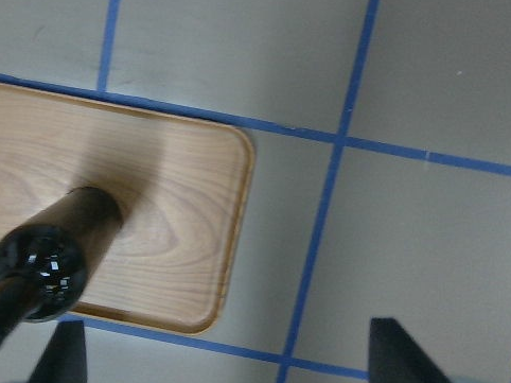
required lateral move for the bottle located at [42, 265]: Left.
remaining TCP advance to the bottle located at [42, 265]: 6.7 inches.
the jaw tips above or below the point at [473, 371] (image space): Above.
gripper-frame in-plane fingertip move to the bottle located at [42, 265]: Left: 4.3 inches and down: 1.3 inches.
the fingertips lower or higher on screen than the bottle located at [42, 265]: Lower.
